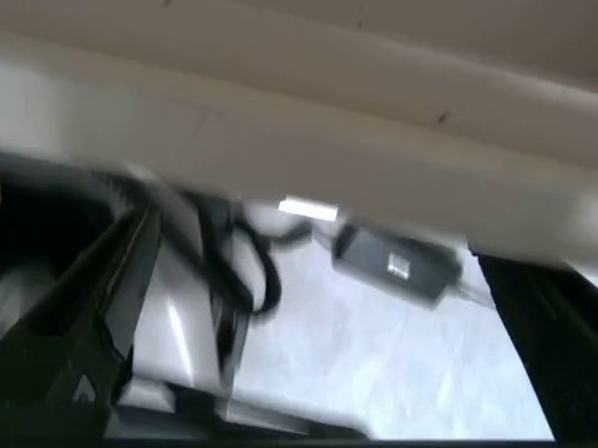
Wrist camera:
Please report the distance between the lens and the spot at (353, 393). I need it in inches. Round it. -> 34 inches.
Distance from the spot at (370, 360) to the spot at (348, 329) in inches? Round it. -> 4 inches.
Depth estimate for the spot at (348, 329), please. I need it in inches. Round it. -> 31 inches.
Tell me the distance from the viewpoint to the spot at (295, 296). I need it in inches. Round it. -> 30 inches.
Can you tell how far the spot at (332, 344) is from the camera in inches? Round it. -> 32 inches.
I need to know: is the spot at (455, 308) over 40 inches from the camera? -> No.
